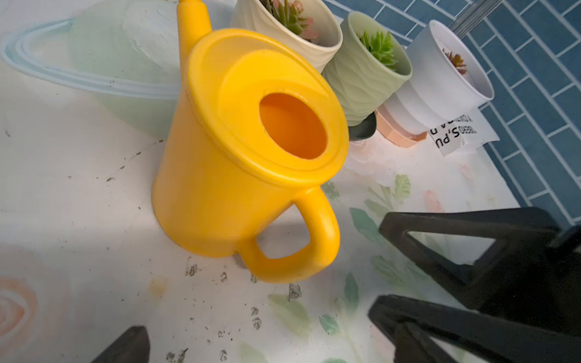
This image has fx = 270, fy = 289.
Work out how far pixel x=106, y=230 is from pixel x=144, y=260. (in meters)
0.032
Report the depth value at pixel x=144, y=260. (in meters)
0.179
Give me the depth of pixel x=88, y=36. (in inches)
9.2
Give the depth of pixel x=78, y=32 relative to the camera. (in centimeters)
23.0
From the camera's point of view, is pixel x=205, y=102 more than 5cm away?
Yes.
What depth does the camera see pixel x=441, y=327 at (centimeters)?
12.8
